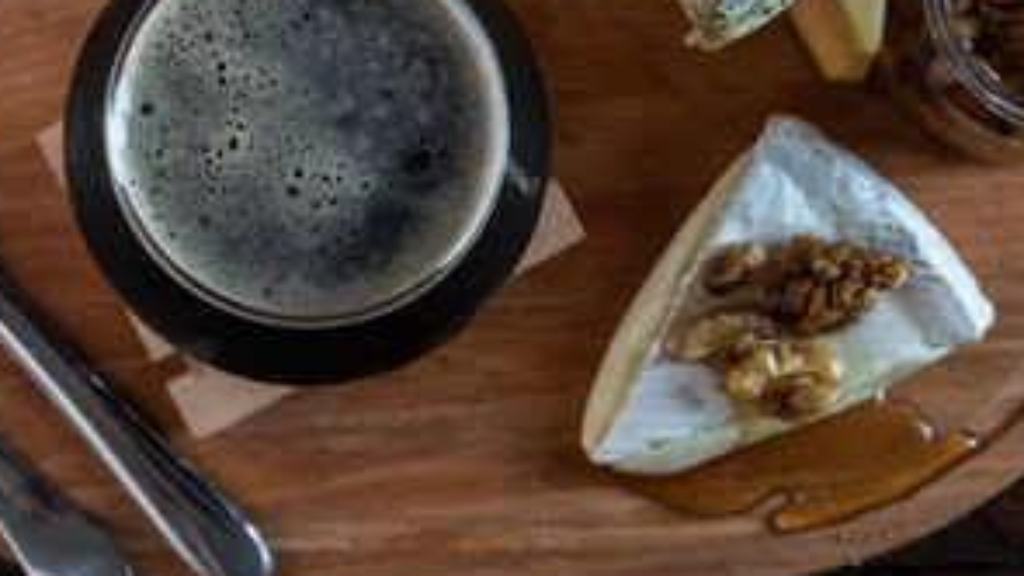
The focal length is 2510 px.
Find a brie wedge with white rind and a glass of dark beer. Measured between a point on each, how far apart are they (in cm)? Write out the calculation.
Brie wedge with white rind: at (768, 216), depth ≈ 53.1 cm
Glass of dark beer: at (307, 144), depth ≈ 51.6 cm
Offset in the image plane ≈ 9.8 cm
Depth offset = 53.1 − 51.6 = 1.5 cm
Total distance = √(offset in the image plane² + depth offset²) = √(9.8² + 1.5²) = 9.9 cm
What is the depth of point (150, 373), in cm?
55.3
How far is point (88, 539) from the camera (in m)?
0.550
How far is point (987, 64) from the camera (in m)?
0.522
